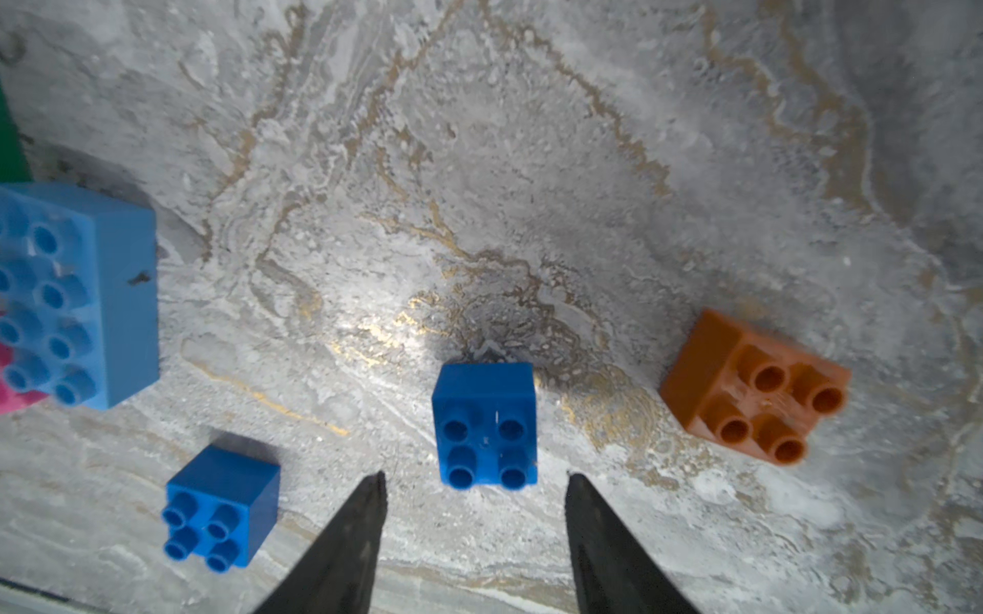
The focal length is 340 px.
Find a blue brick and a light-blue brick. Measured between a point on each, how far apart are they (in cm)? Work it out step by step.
Blue brick: pixel (484, 425), depth ≈ 10.1 cm
Light-blue brick: pixel (75, 294), depth ≈ 10.3 cm
Difference in the image plane ≈ 12.8 cm
Depth difference = 10.3 - 10.1 = 0.2 cm
Straight-line distance = √(difference in the image plane² + depth difference²) = √(12.8² + 0.2²) = 12.8 cm
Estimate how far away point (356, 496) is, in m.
0.08
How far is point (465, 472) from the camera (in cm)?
10.5
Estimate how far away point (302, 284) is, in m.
0.12
